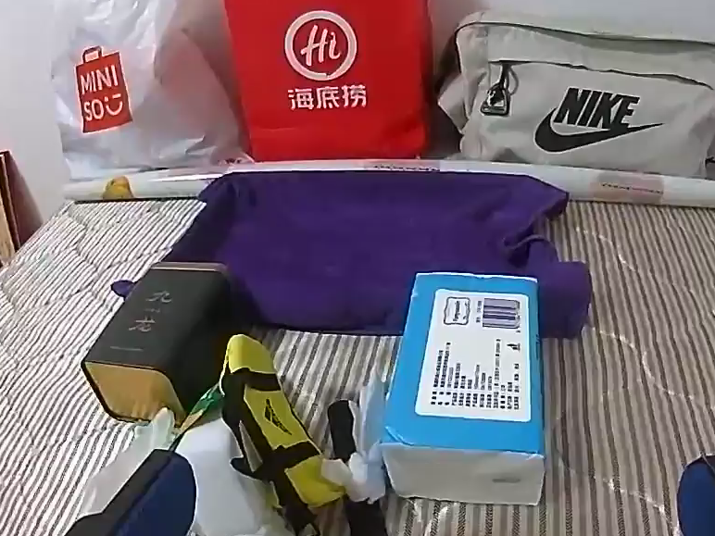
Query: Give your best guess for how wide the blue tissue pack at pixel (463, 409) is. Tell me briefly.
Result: It measures about 3.5 inches.
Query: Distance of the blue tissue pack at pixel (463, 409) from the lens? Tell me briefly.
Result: 12.4 inches.
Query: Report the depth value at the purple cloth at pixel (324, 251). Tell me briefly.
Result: About 21.3 inches.
